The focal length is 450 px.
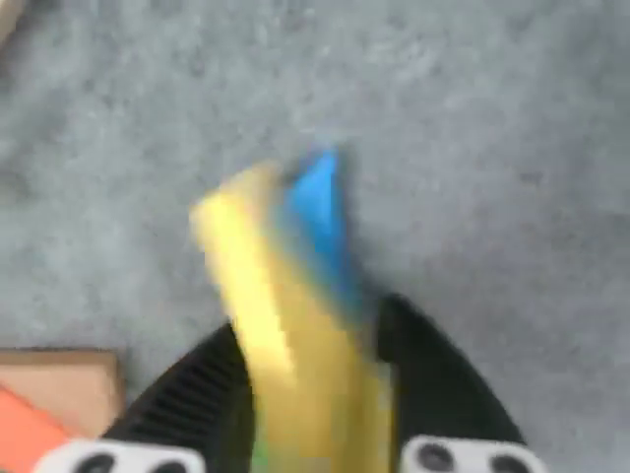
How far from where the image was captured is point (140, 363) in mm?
130

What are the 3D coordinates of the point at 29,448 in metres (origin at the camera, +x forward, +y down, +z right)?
(0.130, 0.064, -0.082)

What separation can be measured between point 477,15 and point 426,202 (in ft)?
0.140

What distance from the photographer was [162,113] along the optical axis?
10.1cm

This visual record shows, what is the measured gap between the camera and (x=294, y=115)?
0.336 ft

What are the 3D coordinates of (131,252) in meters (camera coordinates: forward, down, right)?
(0.115, 0.006, -0.046)

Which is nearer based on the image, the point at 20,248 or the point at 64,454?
the point at 64,454

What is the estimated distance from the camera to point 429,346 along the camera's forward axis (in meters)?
0.102

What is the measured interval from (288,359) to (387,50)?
2.72 inches

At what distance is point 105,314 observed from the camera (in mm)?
123

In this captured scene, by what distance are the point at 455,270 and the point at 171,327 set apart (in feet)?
0.262

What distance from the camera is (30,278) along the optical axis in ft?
0.384

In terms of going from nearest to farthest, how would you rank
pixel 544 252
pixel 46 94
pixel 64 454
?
1. pixel 64 454
2. pixel 46 94
3. pixel 544 252

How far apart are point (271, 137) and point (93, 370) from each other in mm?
79

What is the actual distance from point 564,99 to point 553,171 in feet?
0.058

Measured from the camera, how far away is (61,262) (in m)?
0.116

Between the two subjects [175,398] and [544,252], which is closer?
[175,398]

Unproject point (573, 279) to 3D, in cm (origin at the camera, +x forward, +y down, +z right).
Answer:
(12.4, 1.3, 7.3)

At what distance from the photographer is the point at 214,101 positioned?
0.329 ft

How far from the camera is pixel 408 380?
9.1cm

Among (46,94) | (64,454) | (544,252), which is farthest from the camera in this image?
(544,252)

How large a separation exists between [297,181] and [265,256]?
0.95 inches

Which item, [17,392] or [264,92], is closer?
[264,92]
